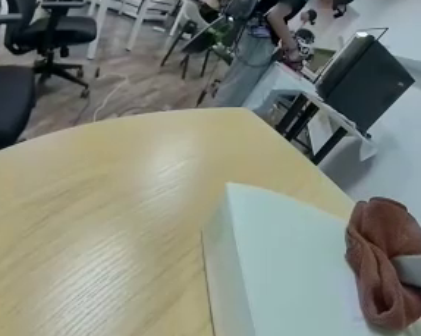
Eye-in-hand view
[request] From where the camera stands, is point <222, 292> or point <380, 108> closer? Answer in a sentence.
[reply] Between point <222, 292> and point <380, 108>, the one that comes first in depth is point <222, 292>.
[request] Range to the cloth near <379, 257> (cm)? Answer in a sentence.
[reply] Seen from the camera, the cloth near <379, 257> lies at a depth of 14.2cm.
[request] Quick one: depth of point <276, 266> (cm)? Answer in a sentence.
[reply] Point <276, 266> sits 12.3cm from the camera.
